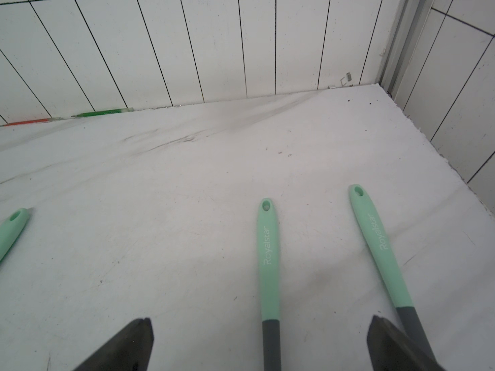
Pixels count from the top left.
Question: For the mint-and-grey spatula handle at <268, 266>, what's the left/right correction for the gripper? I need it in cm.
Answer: right by 0.6

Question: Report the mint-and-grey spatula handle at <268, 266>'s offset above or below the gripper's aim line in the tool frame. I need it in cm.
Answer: down by 3.9

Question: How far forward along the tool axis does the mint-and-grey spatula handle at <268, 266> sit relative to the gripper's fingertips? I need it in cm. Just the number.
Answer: 8.1

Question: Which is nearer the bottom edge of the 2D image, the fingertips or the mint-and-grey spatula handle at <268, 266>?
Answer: the fingertips

